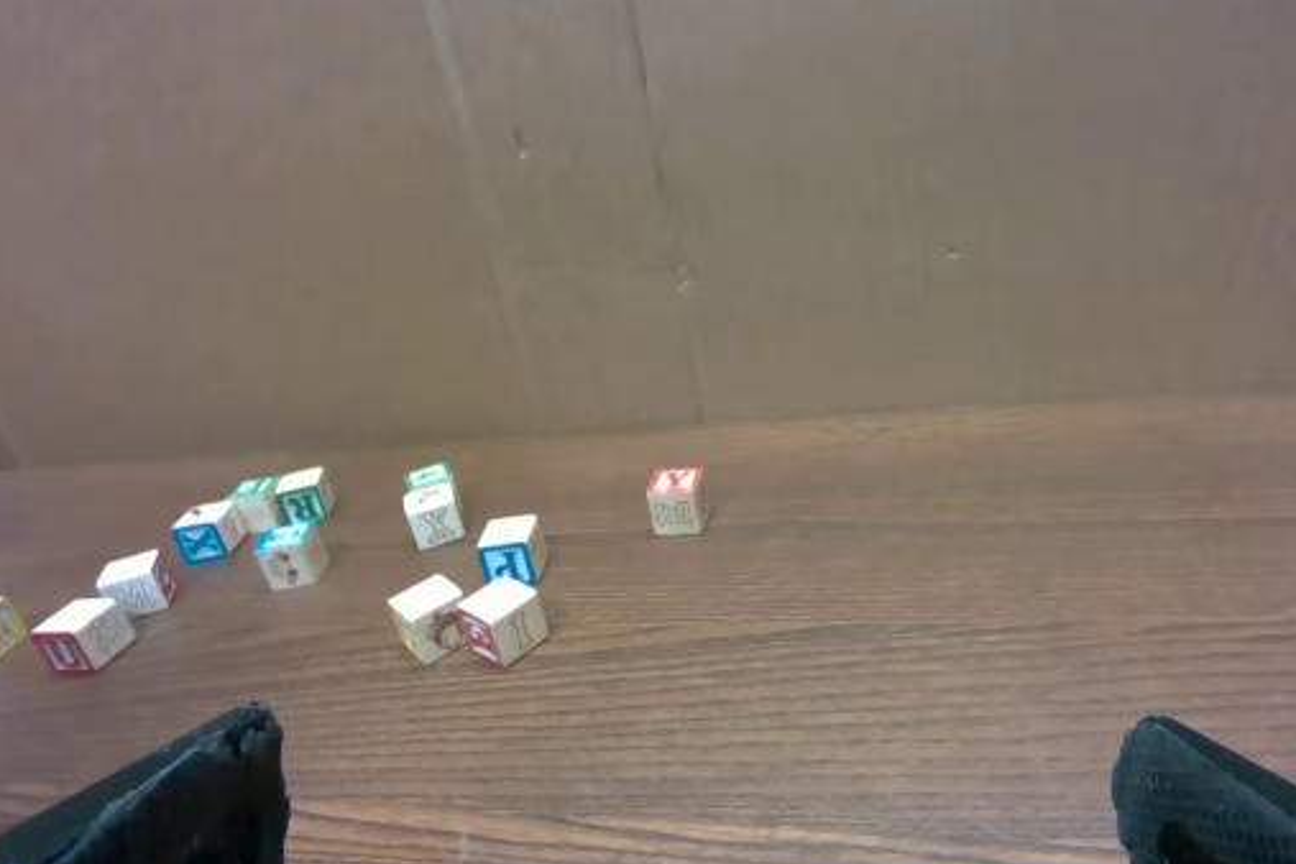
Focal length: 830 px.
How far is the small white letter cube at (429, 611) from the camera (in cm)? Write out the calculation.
Real span ≈ 3.7 cm
Edges: (417, 587), (449, 651)
Span in the image = √((449 − 417)² + (651 − 587)²) = 72 px
Distance from the camera = focal length × real span ÷ span in the image = 830 × 3.7 ÷ 72 = 42.7 cm
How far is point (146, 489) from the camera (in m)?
0.719
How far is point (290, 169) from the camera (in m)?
0.646
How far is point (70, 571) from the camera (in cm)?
59.7
